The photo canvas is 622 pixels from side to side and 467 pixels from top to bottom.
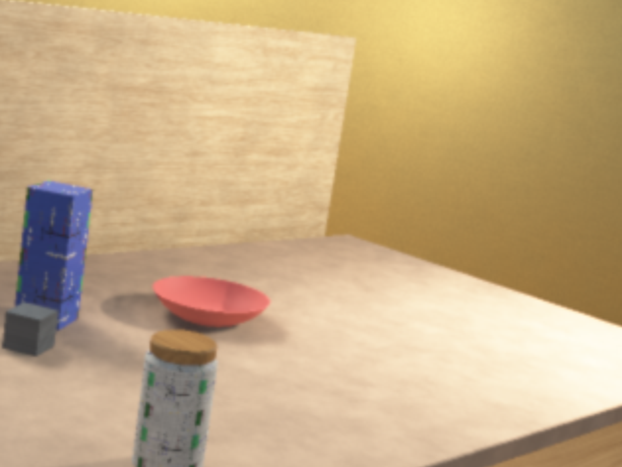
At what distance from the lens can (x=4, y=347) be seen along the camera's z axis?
4.567 feet

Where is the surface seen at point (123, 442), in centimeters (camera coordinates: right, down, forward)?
(-20.1, 22.3, 117.8)

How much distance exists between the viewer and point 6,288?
1.643 metres

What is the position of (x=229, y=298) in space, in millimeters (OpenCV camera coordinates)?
(-127, 101, 1724)

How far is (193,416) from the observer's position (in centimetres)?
109.0

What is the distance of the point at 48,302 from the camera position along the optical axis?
148.9cm

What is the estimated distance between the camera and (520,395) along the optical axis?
60.98 inches

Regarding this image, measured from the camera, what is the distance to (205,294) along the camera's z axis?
172.6 cm

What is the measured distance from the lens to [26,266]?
1.486m

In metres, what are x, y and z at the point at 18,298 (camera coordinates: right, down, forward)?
(-0.400, 0.089, 1.497)

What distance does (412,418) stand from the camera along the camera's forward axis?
1391 mm

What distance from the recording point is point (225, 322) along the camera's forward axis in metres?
1.597
